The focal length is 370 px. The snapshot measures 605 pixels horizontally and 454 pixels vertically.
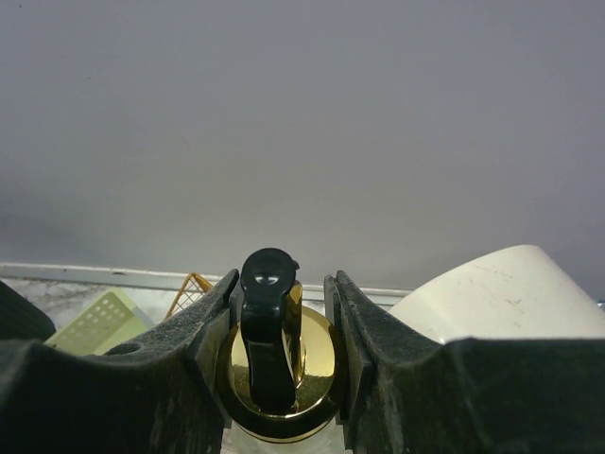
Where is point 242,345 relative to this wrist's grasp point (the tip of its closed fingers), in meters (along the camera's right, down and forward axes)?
(-0.012, 0.013, -0.046)

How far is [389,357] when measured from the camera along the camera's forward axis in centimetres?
6.4

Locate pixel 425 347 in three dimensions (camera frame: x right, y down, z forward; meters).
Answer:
(0.024, 0.023, 0.073)

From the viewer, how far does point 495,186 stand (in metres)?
0.398

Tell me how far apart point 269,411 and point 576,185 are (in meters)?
0.422

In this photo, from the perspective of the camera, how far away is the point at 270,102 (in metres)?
0.344

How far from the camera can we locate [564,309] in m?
0.307

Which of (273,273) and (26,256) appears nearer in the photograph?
(273,273)

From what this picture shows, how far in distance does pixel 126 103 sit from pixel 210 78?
100mm

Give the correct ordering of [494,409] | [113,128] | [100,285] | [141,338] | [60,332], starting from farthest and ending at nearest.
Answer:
[100,285] → [60,332] → [113,128] → [141,338] → [494,409]

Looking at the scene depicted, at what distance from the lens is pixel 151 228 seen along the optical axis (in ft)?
1.843

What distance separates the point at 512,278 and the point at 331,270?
11.97 inches

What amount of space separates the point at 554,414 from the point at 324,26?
11.99 inches

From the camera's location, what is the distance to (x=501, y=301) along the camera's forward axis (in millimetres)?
315

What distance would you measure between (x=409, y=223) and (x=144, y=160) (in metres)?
0.332

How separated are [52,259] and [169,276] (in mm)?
240

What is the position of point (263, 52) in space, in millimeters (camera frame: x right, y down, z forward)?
(-35, -146, 305)

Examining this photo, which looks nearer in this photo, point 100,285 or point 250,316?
point 250,316

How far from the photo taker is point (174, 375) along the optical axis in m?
0.062

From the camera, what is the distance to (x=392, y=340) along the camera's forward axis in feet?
0.259

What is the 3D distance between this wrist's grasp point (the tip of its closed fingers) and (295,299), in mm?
60

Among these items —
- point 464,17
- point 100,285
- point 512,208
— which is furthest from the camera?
point 100,285

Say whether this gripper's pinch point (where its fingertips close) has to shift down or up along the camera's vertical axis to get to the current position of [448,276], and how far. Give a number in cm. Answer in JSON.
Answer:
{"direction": "down", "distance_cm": 2.4}

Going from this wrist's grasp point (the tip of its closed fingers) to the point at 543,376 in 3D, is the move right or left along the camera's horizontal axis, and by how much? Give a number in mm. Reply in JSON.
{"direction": "right", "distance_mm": 27}

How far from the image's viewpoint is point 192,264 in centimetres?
64.7

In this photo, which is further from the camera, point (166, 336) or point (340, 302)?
point (340, 302)

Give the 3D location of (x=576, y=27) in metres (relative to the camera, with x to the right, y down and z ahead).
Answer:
(0.196, -0.146, 0.265)
